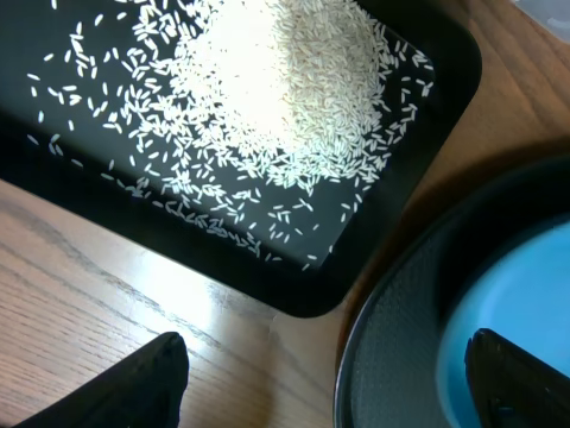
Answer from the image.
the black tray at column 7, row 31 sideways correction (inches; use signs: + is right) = -6.8
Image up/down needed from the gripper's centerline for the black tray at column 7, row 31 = up
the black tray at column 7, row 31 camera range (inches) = 8.1
